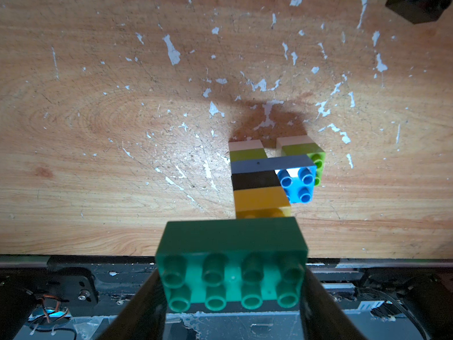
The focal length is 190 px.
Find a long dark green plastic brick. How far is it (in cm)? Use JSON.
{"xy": [222, 261], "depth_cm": 7.9}
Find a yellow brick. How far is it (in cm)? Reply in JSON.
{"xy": [264, 202], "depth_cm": 11.3}
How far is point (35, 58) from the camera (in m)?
0.151
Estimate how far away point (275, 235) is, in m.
0.084
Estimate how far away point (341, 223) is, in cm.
25.2
